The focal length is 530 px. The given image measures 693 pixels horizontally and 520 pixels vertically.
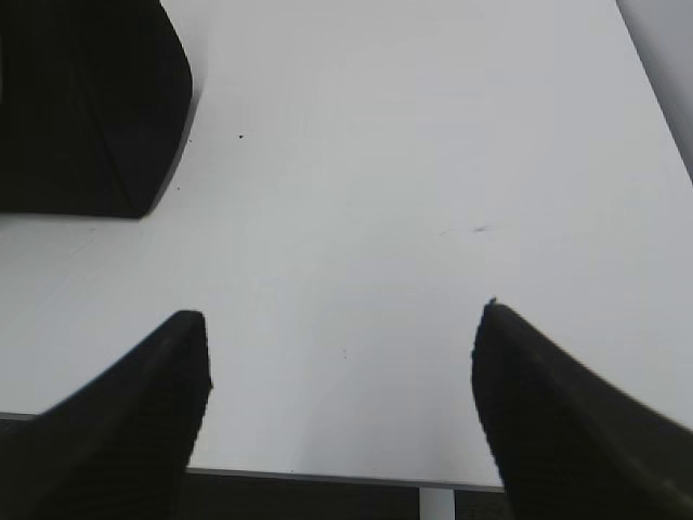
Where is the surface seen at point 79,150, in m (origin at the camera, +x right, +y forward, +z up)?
(-0.179, 0.356, 0.060)

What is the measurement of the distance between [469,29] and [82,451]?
554 millimetres

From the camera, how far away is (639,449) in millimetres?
68

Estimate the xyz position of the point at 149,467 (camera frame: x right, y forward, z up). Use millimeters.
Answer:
(-33, 88, -37)

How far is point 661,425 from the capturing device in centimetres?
7.4

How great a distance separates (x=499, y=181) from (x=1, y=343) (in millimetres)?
374

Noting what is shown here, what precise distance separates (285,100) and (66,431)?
439mm

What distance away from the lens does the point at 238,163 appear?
0.441m

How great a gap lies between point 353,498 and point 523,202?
246mm

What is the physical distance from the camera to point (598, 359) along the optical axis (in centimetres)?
34.0

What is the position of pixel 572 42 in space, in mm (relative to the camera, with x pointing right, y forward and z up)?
(220, 528, 195)

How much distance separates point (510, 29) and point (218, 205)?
34.7cm

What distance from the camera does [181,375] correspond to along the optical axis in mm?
101

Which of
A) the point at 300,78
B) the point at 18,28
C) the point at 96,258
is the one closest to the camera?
the point at 18,28

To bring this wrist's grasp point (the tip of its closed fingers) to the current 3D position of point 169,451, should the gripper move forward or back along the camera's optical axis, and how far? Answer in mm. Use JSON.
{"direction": "back", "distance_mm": 25}

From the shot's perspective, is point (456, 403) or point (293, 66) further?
point (293, 66)

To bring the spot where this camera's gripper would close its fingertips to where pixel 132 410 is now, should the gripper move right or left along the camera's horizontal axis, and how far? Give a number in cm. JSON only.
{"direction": "left", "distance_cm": 3.2}

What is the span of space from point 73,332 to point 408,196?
0.256 meters

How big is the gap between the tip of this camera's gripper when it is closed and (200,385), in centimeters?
3.2

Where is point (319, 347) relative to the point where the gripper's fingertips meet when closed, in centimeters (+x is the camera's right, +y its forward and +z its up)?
(-1.8, 22.5, -4.4)

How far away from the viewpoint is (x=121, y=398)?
3.23 inches

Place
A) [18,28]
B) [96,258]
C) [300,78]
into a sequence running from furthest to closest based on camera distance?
1. [300,78]
2. [96,258]
3. [18,28]

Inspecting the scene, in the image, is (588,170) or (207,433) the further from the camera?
(588,170)

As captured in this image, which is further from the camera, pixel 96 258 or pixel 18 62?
pixel 96 258

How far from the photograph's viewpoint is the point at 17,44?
0.993 feet

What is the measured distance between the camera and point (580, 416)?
0.076 meters

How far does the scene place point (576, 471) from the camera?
75 mm
